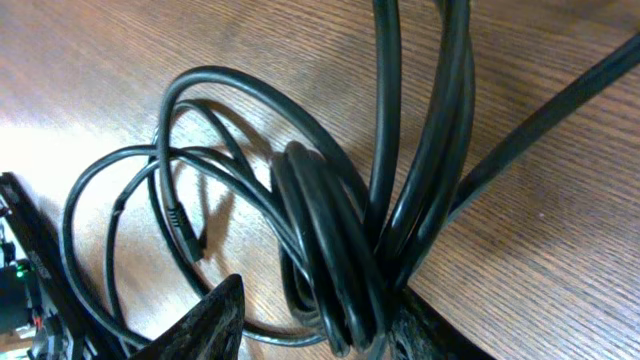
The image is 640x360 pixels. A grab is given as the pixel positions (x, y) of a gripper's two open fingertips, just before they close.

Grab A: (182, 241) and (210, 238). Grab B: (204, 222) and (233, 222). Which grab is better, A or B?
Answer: A

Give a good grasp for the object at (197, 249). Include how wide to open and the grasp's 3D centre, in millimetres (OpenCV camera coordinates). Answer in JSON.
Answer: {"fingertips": [[190, 209], [200, 270]], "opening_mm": 39, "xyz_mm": [-77, 39, 203]}

